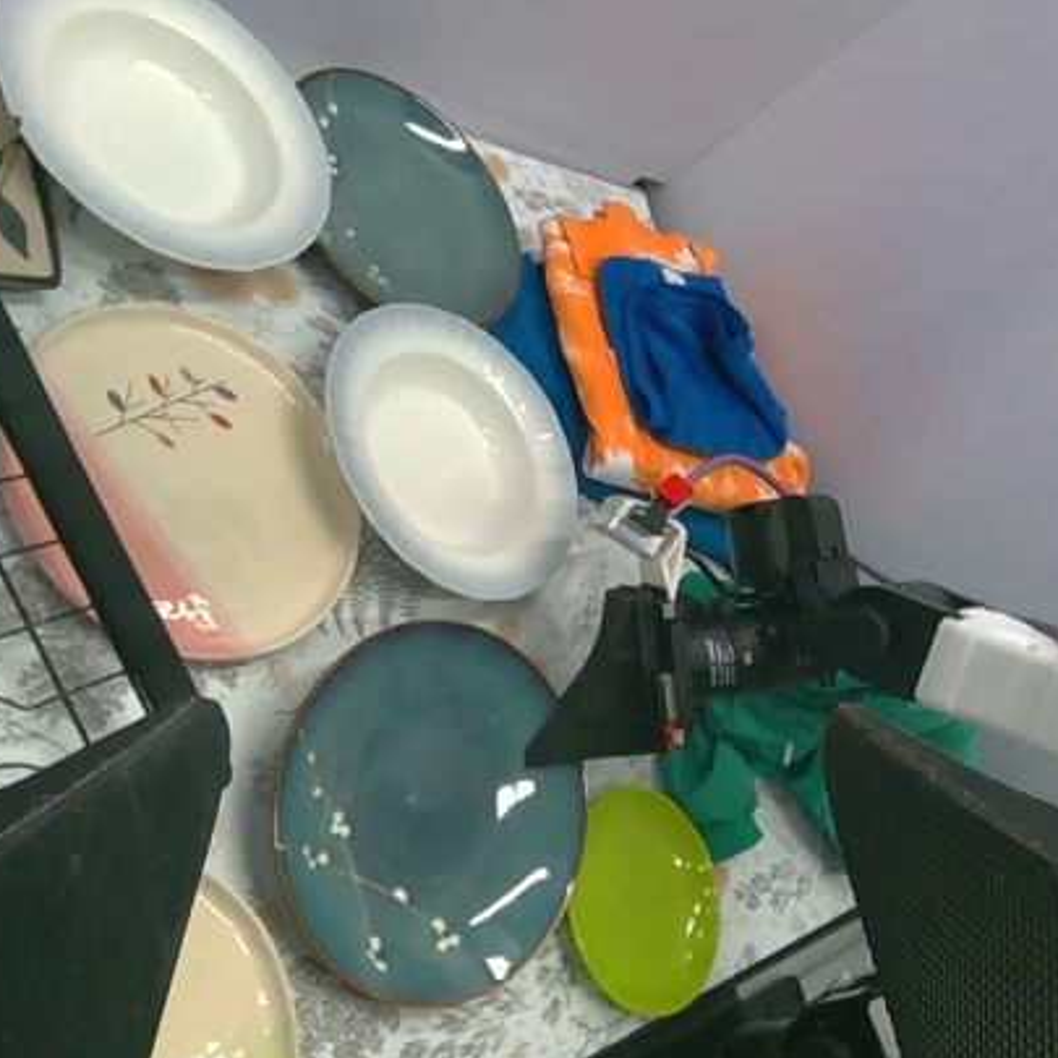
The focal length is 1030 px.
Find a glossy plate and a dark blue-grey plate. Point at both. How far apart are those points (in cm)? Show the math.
Glossy plate: pixel (450, 445), depth ≈ 71.1 cm
Dark blue-grey plate: pixel (421, 231), depth ≈ 76.3 cm
Difference in the image plane ≈ 17.0 cm
Depth difference = 76.3 - 71.1 = 5.2 cm
Straight-line distance = sqrt(difference in the image plane^2 + depth difference^2) = sqrt(17.0^2 + 5.2^2) = 17.8 cm
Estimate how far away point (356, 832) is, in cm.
56.4
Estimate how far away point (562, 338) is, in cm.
79.0
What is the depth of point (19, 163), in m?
0.549
